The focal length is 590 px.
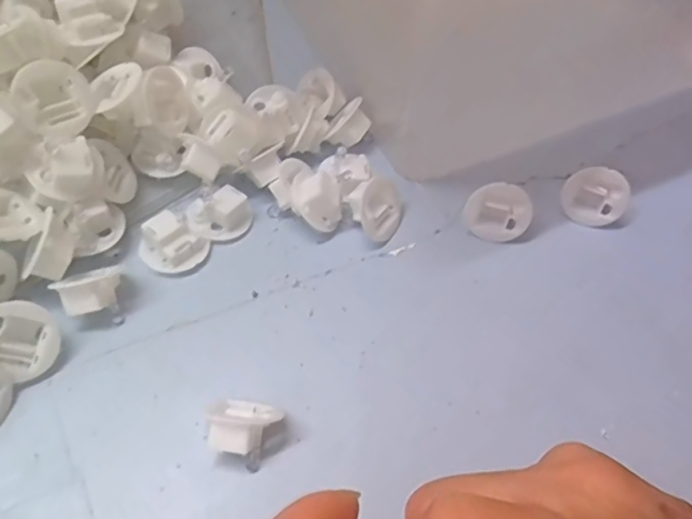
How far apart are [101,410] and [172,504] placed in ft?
0.16

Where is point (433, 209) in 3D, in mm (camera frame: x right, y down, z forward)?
(48, -27, 320)

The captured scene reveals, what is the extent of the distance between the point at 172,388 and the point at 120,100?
0.449 ft

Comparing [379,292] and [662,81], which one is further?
[662,81]

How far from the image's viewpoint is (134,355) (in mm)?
256

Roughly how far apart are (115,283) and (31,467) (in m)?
0.08

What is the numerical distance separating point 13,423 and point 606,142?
33.7 cm

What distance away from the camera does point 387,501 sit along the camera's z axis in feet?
0.76

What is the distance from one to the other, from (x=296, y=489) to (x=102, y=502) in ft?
0.24

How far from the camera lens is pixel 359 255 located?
296 millimetres

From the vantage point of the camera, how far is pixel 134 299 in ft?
0.89

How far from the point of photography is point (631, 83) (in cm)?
36.3

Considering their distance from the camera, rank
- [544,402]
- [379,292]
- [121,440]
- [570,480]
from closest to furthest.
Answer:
[570,480]
[121,440]
[544,402]
[379,292]

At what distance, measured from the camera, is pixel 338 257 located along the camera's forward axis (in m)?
0.29

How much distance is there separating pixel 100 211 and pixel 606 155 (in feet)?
0.92

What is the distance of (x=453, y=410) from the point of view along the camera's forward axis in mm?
255

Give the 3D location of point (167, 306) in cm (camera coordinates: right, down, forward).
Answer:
(-8.2, 2.2, 26.9)

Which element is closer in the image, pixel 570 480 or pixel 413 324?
pixel 570 480

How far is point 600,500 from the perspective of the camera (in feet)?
0.47

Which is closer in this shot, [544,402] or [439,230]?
[544,402]

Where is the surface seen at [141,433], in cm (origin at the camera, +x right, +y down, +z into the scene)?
(-8.3, 7.1, 23.8)

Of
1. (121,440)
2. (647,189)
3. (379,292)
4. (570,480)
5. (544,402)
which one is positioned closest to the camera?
(570,480)

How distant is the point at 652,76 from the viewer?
1.210 ft
